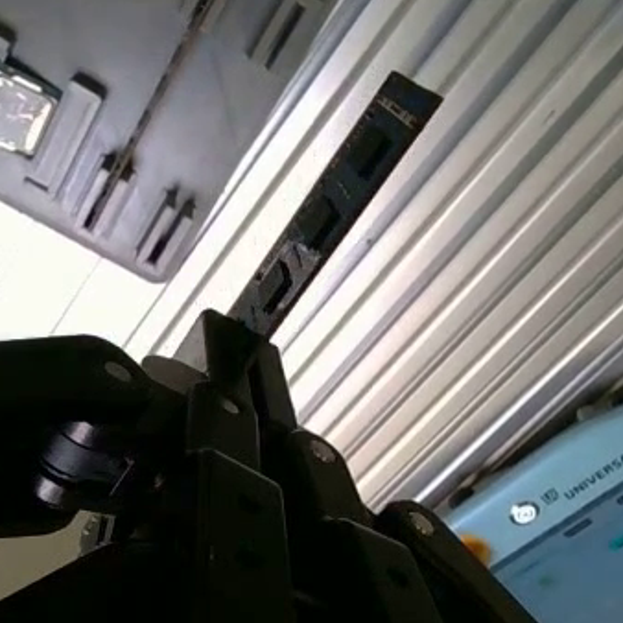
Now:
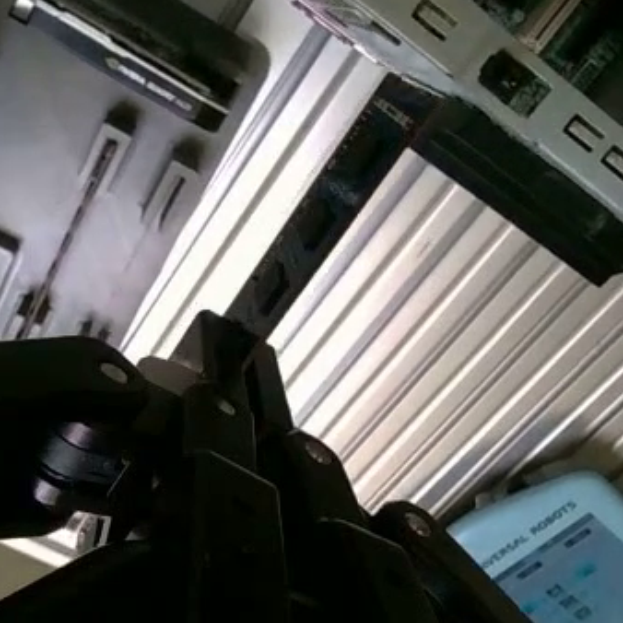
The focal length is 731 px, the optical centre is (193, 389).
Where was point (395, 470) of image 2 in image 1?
[489, 380]
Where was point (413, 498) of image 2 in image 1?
[504, 415]
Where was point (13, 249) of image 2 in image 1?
[99, 98]
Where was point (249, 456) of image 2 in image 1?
on the gripper
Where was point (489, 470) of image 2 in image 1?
[592, 383]
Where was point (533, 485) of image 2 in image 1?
out of view
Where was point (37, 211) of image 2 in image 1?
[130, 52]
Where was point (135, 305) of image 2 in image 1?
[226, 173]
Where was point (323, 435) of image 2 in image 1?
[416, 336]
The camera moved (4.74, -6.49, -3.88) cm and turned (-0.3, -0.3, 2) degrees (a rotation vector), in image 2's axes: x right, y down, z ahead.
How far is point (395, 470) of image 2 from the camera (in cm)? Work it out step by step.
Match in image 1: (489, 380)
Lens distortion: small
Corrected for the turn = (489, 380) rotated by (0.3, 0.3, -2) degrees = (493, 366)
Shift in y = 366 − 470 = -104 px
Pixels from centre = 366 − 389 = -23 px
Depth = (focal length × move down − pixels from centre × move ahead) ÷ shift = (731 × (-6.49) − (-23) × (-3.88)) ÷ (-104) = (-4744.19 − 89.24) ÷ (-104) = -4833.43 ÷ (-104) = 46.5 cm
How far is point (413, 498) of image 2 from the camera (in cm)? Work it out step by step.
Match in image 1: (504, 415)
Lens distortion: small
Corrected for the turn = (504, 415) rotated by (0.3, 0.3, -2) degrees = (509, 400)
Shift in y = 400 − 498 = -98 px
Pixels from centre = 400 − 389 = 11 px
Depth = (focal length × move down − pixels from centre × move ahead) ÷ shift = (731 × (-6.49) − 11 × (-3.88)) ÷ (-98) = (-4744.19 − (-42.68)) ÷ (-98) = -4701.51 ÷ (-98) = 48.0 cm
